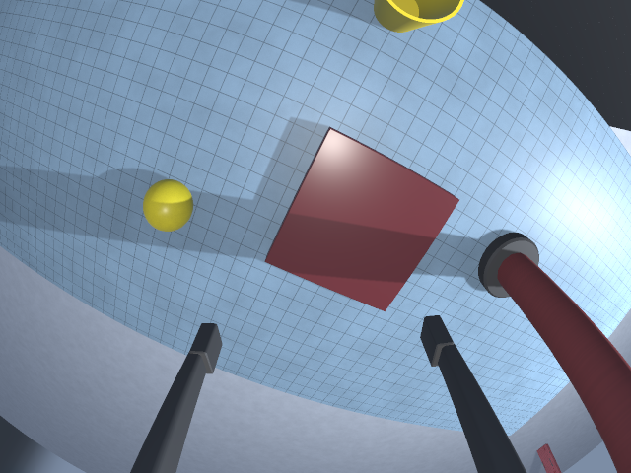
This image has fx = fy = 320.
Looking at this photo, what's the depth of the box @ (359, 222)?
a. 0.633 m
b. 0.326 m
b
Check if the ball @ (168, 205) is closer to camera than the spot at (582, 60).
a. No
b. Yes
b
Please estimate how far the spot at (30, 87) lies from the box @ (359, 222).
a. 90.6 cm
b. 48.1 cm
b
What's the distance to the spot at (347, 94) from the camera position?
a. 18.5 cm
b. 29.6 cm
b
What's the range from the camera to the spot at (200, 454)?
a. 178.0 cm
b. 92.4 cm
a
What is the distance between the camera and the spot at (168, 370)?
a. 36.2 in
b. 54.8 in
b
